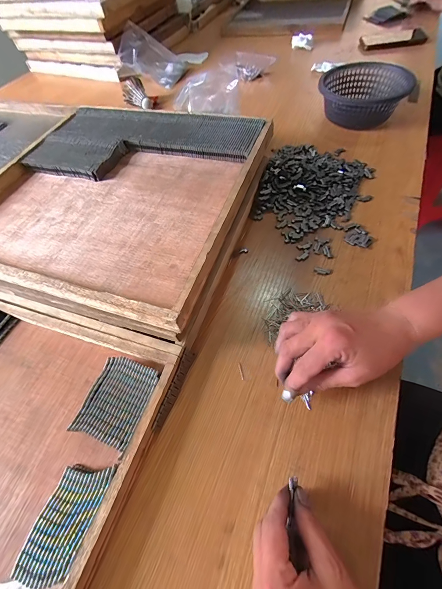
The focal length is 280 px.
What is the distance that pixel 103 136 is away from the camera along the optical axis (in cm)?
48.8

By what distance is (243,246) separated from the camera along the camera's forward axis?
1.403 ft

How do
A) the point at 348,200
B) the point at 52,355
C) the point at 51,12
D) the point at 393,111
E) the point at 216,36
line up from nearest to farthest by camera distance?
the point at 52,355
the point at 348,200
the point at 393,111
the point at 51,12
the point at 216,36

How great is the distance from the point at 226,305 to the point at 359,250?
0.210m

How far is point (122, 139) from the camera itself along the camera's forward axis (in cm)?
47.9

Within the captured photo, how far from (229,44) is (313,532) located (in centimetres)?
138.9

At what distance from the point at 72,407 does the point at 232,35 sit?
1294 millimetres

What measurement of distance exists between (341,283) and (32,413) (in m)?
0.410

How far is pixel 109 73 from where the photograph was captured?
884mm

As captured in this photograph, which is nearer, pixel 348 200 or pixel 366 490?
pixel 366 490

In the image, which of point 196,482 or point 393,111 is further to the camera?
point 393,111

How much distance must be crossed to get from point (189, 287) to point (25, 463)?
0.251 m

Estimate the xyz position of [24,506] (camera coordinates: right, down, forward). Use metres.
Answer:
(-0.188, 0.204, 0.268)

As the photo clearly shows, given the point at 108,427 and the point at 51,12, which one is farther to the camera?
the point at 51,12

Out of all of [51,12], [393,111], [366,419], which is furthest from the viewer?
[51,12]

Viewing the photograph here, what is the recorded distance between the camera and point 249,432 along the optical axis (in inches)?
11.38

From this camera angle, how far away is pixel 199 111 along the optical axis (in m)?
0.506

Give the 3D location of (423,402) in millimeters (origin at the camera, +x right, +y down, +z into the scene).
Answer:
(315, 168, 434)

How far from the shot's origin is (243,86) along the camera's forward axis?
751 mm

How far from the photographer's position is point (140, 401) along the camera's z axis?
294mm

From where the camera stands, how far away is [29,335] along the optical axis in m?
0.371

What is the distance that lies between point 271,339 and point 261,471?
0.139m

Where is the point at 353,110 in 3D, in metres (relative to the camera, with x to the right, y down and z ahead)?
(0.251, -0.350, 0.531)
